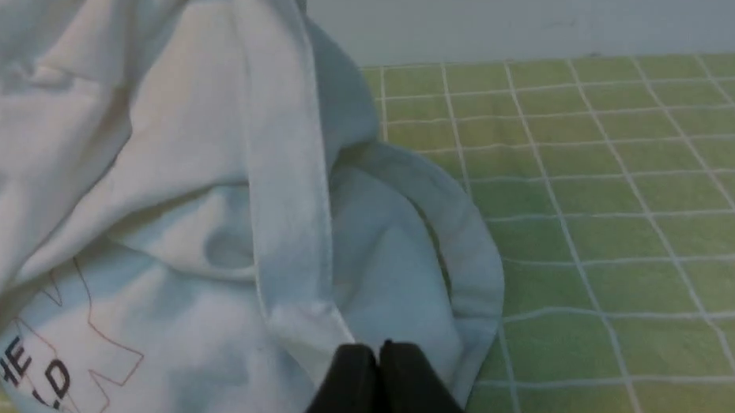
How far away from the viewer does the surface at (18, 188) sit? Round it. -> Around 25 cm.
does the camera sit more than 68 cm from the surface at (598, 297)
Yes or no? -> No.
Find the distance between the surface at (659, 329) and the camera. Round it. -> Around 34 cm.
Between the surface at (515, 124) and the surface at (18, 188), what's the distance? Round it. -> Around 34 cm.
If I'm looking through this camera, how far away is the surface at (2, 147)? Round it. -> Around 25 cm.
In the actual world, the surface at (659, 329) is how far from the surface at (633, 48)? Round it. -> Around 30 cm.
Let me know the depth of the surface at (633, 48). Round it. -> Around 57 cm.
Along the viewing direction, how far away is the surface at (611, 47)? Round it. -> Around 57 cm.
